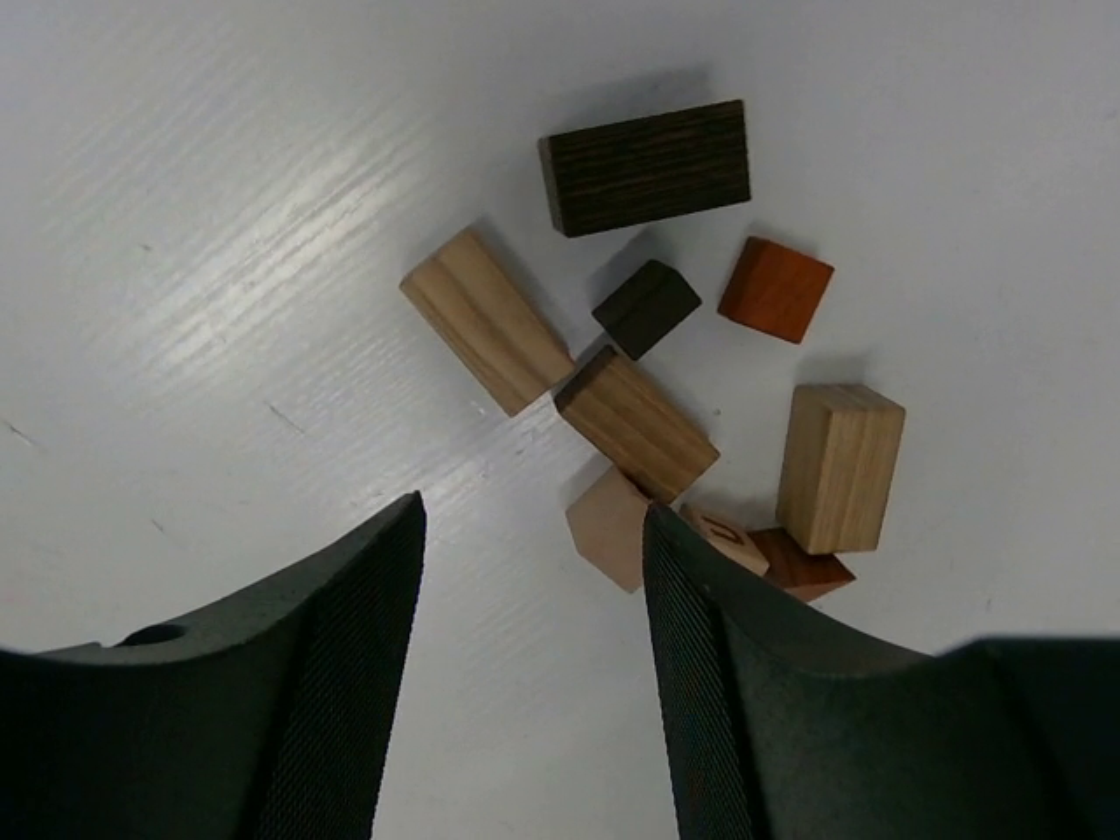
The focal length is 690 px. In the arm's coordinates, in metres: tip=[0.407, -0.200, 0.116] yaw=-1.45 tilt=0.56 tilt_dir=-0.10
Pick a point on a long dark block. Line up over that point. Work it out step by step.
Long dark block: at (644, 167)
Spot straight below the gripper: (506, 386)
Error right in the picture ≈ 0.042 m
Error up in the picture ≈ 0.071 m
Picture right, in the arm's axes = (cos(yaw), sin(yaw)) = (cos(-1.45), sin(-1.45)) = (0.121, -0.993)
Picture up, in the arm's axes = (-sin(yaw), cos(yaw)) = (0.993, 0.121)
Move = error right × picture right + error up × picture up = 0.042 × (0.121, -0.993) + 0.071 × (0.993, 0.121) = (0.076, -0.033) m
Goal = tip + move = (0.407, -0.200) + (0.076, -0.033) = (0.483, -0.233) m
Length of the move = √(0.076² + (-0.033)²) = 0.083 m
Lined up already (within 0.02 m)? 0.083 ≥ 0.02, so no
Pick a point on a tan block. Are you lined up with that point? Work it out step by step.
Tan block: at (485, 321)
Spot straight below the gripper: (506, 386)
Error right in the picture ≈ -0.007 m
Error up in the picture ≈ 0.023 m
Picture right, in the arm's axes = (cos(yaw), sin(yaw)) = (cos(-1.45), sin(-1.45)) = (0.121, -0.993)
Picture up, in the arm's axes = (-sin(yaw), cos(yaw)) = (0.993, 0.121)
Move = error right × picture right + error up × picture up = -0.007 × (0.121, -0.993) + 0.023 × (0.993, 0.121) = (0.022, 0.010) m
Goal = tip + move = (0.407, -0.200) + (0.022, 0.010) = (0.429, -0.190) m
Length of the move = √(0.022² + 0.010²) = 0.024 m
Lined up (within 0.02 m)? 0.024 ≥ 0.02, so no
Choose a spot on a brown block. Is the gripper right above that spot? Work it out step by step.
Brown block: at (636, 422)
Spot straight below the gripper: (506, 386)
Error right in the picture ≈ 0.046 m
Error up in the picture ≈ -0.016 m
Picture right, in the arm's axes = (cos(yaw), sin(yaw)) = (cos(-1.45), sin(-1.45)) = (0.121, -0.993)
Picture up, in the arm's axes = (-sin(yaw), cos(yaw)) = (0.993, 0.121)
Move = error right × picture right + error up × picture up = 0.046 × (0.121, -0.993) + (-0.016) × (0.993, 0.121) = (-0.010, -0.048) m
Goal = tip + move = (0.407, -0.200) + (-0.010, -0.048) = (0.397, -0.248) m
Length of the move = √((-0.010)² + (-0.048)²) = 0.049 m
Lined up (within 0.02 m)? 0.049 ≥ 0.02, so no
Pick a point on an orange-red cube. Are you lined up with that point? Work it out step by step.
Orange-red cube: at (776, 289)
Spot straight below the gripper: (506, 386)
Error right in the picture ≈ 0.094 m
Error up in the picture ≈ 0.032 m
Picture right, in the arm's axes = (cos(yaw), sin(yaw)) = (cos(-1.45), sin(-1.45)) = (0.121, -0.993)
Picture up, in the arm's axes = (-sin(yaw), cos(yaw)) = (0.993, 0.121)
Move = error right × picture right + error up × picture up = 0.094 × (0.121, -0.993) + 0.032 × (0.993, 0.121) = (0.043, -0.089) m
Goal = tip + move = (0.407, -0.200) + (0.043, -0.089) = (0.450, -0.289) m
Length of the move = √(0.043² + (-0.089)²) = 0.099 m
Lined up (within 0.02 m)? 0.099 ≥ 0.02, so no
